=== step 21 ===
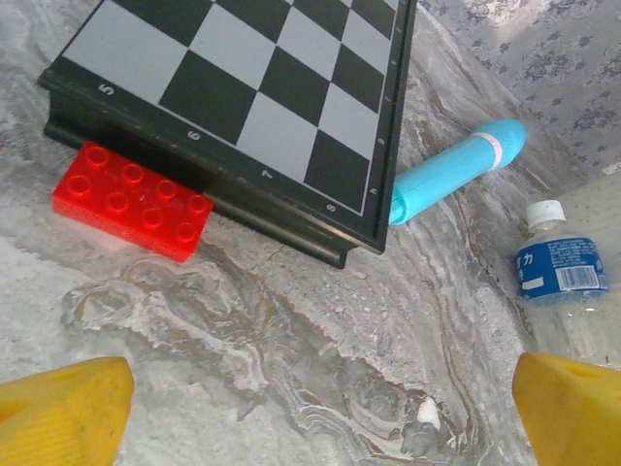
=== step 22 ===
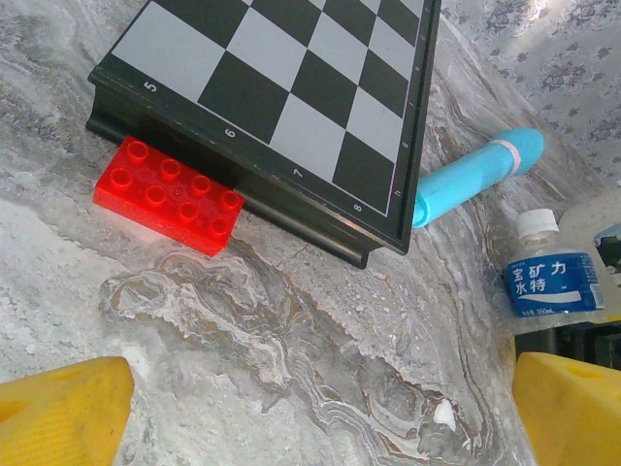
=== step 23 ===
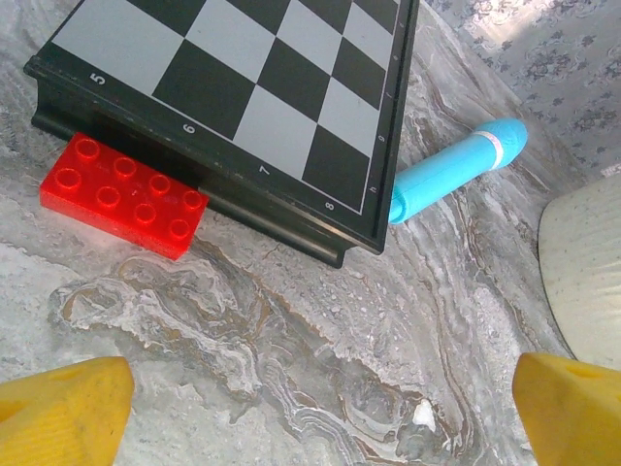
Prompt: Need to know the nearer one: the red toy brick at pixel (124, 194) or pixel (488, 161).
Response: the red toy brick at pixel (124, 194)

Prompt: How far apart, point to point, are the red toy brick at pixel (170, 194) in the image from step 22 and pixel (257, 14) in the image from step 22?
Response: 11.9 cm

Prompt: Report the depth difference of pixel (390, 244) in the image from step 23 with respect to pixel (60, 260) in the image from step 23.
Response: 11.5 cm

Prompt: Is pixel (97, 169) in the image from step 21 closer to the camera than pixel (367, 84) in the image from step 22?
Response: yes

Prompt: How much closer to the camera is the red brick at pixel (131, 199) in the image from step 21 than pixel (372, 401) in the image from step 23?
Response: 5.9 cm

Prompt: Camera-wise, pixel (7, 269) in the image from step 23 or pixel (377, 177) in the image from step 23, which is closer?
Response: pixel (7, 269) in the image from step 23

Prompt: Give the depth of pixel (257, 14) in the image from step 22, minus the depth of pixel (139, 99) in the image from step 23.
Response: 5.6 cm

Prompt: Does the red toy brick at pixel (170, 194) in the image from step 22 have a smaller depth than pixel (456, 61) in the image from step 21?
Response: yes

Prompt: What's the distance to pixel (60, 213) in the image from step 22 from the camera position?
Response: 17.1 cm

